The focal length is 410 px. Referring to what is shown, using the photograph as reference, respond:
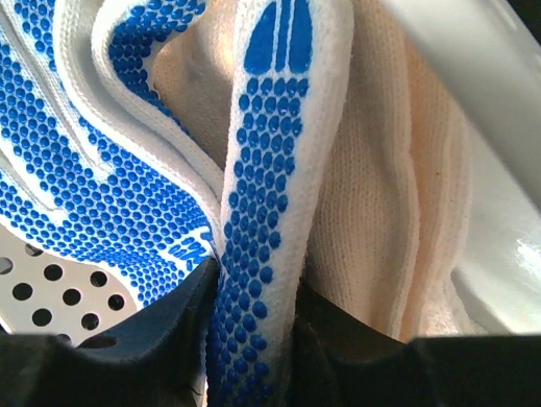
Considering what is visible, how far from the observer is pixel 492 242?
11.3cm

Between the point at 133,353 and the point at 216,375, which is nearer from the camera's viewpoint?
the point at 133,353

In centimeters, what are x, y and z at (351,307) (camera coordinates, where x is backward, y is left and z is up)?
(-11.5, -2.3, -2.9)

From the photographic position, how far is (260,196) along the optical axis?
0.289 feet

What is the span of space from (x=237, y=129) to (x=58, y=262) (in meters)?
0.151

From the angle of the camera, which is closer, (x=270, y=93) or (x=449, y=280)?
(x=270, y=93)

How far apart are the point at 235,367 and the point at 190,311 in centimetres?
1.8

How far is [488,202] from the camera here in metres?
0.108

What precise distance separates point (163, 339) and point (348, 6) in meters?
0.068

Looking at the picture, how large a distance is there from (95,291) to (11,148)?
90 mm

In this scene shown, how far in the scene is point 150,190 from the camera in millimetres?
139

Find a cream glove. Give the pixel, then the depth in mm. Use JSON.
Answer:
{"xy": [387, 189], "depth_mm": 106}

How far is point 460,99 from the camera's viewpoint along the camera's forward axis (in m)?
0.099

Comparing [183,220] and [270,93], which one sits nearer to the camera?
[270,93]

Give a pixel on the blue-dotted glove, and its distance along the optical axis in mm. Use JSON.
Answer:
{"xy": [267, 168], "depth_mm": 86}

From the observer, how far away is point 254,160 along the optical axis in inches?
3.46

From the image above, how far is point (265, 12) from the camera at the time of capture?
0.081 metres

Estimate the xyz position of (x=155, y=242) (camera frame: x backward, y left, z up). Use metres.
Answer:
(-0.148, 0.042, -0.014)

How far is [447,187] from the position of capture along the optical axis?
107 millimetres
